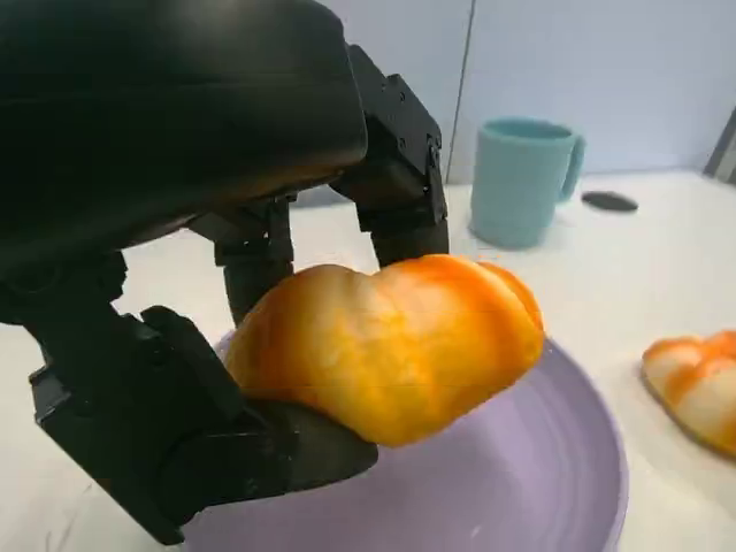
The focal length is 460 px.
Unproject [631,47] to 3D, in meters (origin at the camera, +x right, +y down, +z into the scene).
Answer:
(0.241, -0.216, 0.418)

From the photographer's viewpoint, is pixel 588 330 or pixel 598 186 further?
pixel 598 186

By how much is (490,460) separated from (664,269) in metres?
0.248

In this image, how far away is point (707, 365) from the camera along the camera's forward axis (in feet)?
0.716

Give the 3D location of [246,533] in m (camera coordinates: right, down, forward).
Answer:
(-0.049, 0.099, 0.173)

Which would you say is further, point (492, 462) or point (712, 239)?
point (712, 239)

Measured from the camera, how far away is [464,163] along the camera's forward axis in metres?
0.467

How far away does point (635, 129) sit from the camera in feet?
1.594

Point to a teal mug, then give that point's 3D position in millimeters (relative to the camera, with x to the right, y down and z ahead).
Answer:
(523, 177), at (110, -74, 333)

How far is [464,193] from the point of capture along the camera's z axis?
0.471m

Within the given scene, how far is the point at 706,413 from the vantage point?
20.8 cm

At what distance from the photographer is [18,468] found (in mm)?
208

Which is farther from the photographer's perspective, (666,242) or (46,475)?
(666,242)

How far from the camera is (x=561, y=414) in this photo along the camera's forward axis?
21.4 centimetres

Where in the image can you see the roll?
(391, 346)

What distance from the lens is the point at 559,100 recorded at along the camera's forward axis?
0.444 meters

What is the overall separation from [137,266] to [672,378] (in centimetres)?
35.8

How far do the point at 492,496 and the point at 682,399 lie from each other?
0.359 feet

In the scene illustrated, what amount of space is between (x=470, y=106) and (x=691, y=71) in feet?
0.767
